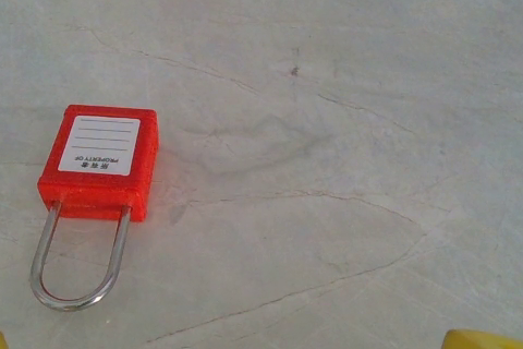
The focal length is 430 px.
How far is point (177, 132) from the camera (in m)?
0.203
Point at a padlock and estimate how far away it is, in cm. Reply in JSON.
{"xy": [99, 169], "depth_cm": 16.2}
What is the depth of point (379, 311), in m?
0.155
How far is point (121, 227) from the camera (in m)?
0.161
